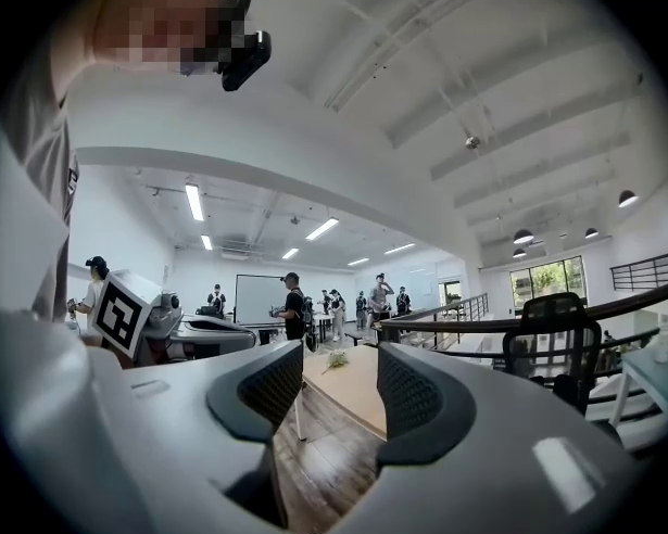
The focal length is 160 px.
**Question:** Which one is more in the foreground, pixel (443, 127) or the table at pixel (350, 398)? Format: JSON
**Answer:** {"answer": "table at pixel (350, 398)"}

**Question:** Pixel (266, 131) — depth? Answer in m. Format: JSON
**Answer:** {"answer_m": 1.13}

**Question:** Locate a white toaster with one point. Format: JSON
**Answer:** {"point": null}

